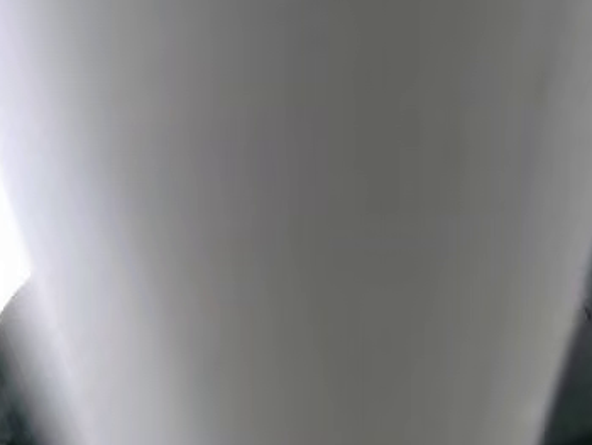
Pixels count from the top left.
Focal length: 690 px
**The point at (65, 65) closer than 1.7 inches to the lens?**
No.

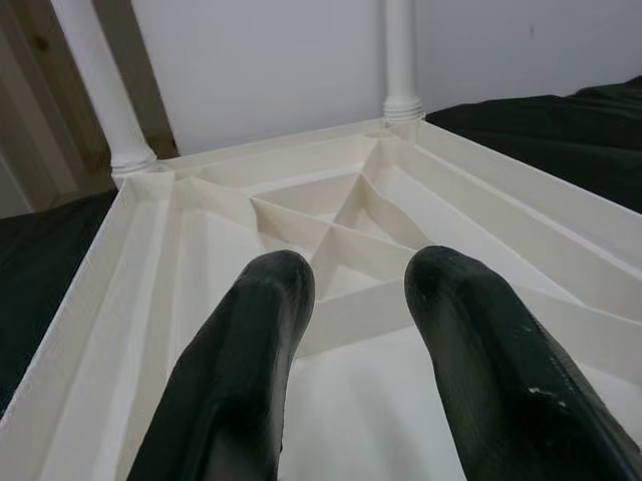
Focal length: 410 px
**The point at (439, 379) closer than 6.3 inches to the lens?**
Yes.

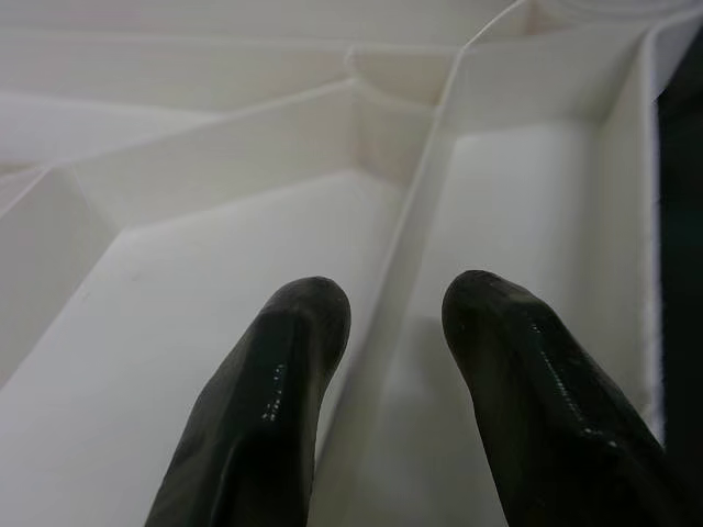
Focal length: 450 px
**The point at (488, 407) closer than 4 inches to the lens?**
Yes.

